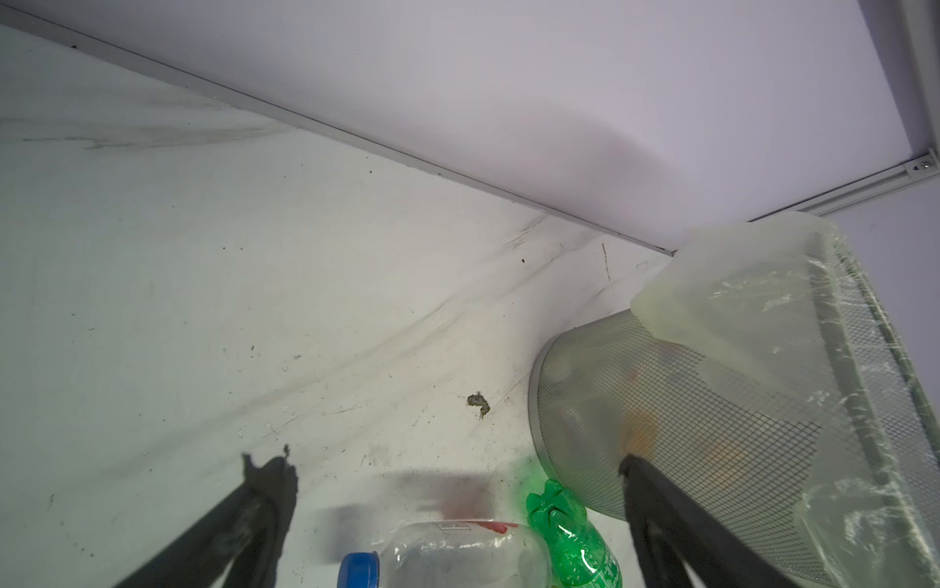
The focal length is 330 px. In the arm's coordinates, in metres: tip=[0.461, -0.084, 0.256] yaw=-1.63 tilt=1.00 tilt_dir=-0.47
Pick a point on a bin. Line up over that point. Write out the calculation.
Bin: at (686, 407)
Going straight down, the gripper lands at: (315, 457)
Offset right in the image ≈ 0.239 m
Offset up in the image ≈ 0.033 m
Image right, in the arm's axes = (cos(yaw), sin(yaw)) = (cos(-1.63), sin(-1.63)) = (-0.059, -0.998)
Image up, in the arm's axes = (-sin(yaw), cos(yaw)) = (0.998, -0.059)
Move = offset right * image right + offset up * image up = 0.239 * (-0.059, -0.998) + 0.033 * (0.998, -0.059) = (0.019, -0.240) m
New position = tip + move = (0.461, -0.084) + (0.019, -0.240) = (0.480, -0.324) m
Distance to move = sqrt(0.019^2 + (-0.240)^2) = 0.241 m
Lined up to begin with (within 0.02 m)? 0.241 >= 0.02, so no
